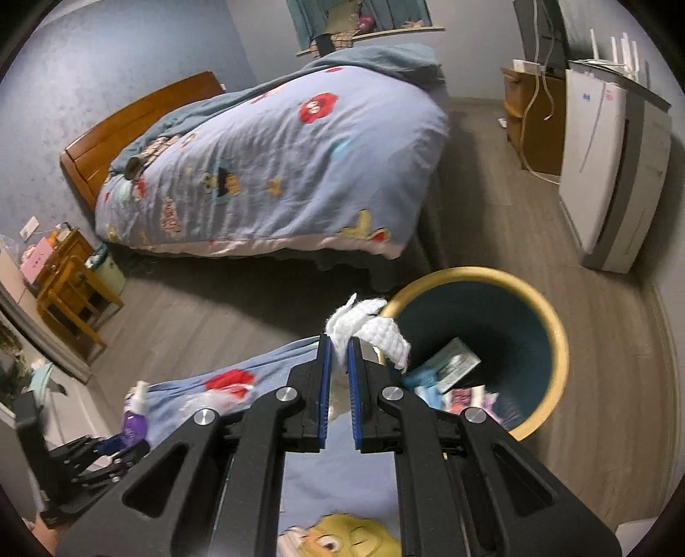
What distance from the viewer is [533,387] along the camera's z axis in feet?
0.877

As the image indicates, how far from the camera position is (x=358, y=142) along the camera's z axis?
0.319 meters

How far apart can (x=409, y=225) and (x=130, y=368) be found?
109.8cm

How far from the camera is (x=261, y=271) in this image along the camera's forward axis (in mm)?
901

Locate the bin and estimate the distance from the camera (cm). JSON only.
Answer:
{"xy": [552, 329], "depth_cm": 25.4}

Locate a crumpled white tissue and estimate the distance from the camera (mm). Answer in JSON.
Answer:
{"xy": [372, 328], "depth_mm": 136}

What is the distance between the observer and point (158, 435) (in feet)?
1.025

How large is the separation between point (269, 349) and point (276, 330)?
0.207 ft

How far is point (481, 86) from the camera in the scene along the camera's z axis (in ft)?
5.984

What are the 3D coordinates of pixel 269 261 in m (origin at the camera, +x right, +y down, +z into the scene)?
(-0.249, -0.071, 0.924)

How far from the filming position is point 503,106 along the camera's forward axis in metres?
1.817

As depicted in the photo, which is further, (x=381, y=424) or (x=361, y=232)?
(x=361, y=232)

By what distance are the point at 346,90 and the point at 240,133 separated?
260 millimetres

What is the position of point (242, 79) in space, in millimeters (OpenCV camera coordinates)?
(-1151, -2414, 2310)

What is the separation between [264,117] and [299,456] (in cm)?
58.8

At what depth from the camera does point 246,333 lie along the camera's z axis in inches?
29.02

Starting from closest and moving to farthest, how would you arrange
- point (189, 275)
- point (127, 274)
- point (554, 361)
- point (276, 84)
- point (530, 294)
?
point (554, 361) < point (530, 294) < point (276, 84) < point (189, 275) < point (127, 274)

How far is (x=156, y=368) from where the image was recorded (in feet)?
2.386

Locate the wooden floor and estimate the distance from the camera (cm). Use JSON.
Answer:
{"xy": [213, 321], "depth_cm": 80.7}

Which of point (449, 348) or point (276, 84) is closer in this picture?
point (449, 348)
